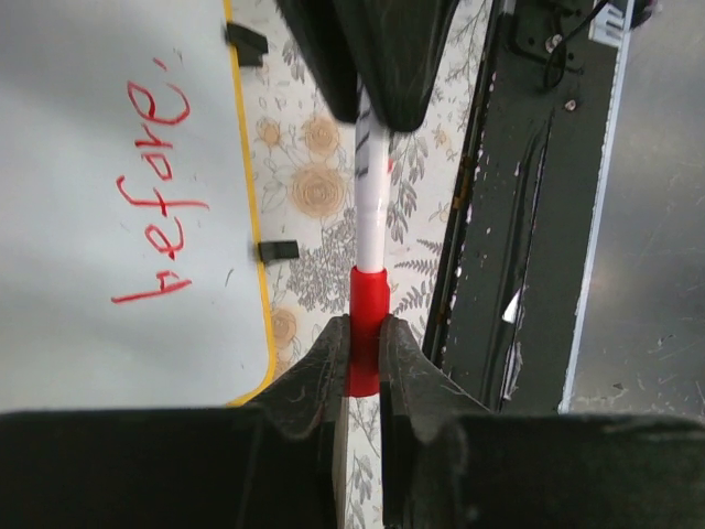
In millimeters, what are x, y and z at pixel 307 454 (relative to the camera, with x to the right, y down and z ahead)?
(-4, 18, 46)

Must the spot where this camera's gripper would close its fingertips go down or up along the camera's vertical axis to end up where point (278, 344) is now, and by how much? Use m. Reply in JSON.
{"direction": "down", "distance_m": 0.039}

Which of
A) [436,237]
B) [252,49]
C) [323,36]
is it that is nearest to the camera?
[323,36]

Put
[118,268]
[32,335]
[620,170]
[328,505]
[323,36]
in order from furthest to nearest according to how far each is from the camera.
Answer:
[620,170]
[118,268]
[32,335]
[323,36]
[328,505]

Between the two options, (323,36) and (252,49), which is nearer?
(323,36)

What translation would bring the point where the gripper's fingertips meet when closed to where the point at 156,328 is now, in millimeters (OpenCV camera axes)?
(-106, 13, 100)

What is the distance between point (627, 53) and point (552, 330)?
0.266 meters

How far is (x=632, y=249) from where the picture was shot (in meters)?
0.423

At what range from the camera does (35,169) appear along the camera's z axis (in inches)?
8.07

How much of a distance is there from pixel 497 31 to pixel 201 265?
12.31 inches

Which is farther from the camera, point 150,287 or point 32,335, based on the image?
point 150,287

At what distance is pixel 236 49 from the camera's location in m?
0.322

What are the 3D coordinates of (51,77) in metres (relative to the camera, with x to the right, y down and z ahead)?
(-0.132, -0.082, 0.214)

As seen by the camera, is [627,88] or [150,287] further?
[627,88]

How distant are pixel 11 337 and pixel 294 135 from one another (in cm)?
22.7

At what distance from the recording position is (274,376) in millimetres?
352

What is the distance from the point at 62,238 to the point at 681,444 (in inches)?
9.25

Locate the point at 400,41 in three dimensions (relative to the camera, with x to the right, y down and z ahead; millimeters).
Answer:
(10, -48, 102)

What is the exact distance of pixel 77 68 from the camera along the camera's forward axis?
8.87 inches

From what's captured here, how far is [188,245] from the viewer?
272 mm

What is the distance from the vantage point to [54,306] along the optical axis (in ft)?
0.675

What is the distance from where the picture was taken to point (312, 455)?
0.047 m

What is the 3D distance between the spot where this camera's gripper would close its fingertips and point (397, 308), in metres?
0.228

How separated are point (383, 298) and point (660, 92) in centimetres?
44.2

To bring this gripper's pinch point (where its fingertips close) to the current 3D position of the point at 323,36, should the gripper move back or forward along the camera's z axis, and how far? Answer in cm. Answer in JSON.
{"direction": "back", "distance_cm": 3.9}

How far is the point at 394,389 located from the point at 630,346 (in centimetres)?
42.2

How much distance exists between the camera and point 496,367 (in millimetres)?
391
